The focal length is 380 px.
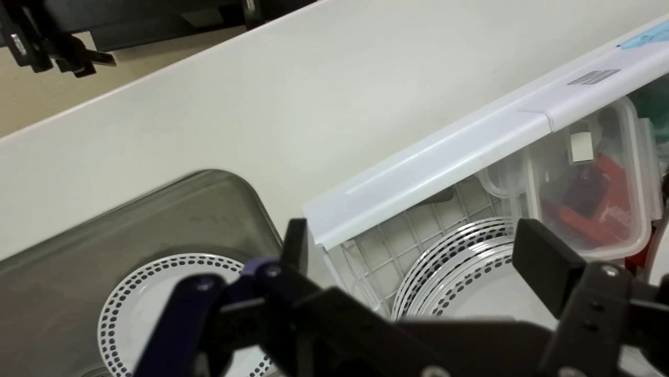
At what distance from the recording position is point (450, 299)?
0.41 m

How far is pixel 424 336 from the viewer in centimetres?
9.0

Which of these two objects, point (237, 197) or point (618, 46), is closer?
point (618, 46)

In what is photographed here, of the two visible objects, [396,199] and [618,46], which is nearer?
[396,199]

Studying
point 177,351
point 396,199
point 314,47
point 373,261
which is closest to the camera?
point 177,351

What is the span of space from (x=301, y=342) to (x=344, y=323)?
1.7cm

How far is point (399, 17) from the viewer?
405mm

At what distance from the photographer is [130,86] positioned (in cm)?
38.0

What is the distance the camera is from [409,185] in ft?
1.03

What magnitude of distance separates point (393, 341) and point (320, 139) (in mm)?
353

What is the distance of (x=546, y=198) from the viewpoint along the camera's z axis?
0.42 metres

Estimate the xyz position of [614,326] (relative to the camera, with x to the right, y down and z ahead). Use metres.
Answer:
(0.061, 0.030, 0.085)

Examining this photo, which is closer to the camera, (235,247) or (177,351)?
(177,351)

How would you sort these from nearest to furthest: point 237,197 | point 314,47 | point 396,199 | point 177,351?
1. point 177,351
2. point 396,199
3. point 314,47
4. point 237,197

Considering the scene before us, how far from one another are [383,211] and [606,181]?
0.30 m

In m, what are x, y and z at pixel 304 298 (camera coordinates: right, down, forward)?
(-0.008, 0.027, 0.096)

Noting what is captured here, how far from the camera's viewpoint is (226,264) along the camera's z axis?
57.0 cm

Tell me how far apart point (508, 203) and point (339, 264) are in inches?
7.98

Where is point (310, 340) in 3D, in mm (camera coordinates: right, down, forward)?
(-7, 37, 95)

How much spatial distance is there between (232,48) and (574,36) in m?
0.39

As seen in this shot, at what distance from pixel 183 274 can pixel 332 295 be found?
530 millimetres

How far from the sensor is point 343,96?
41.3cm

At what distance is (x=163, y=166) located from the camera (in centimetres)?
40.0
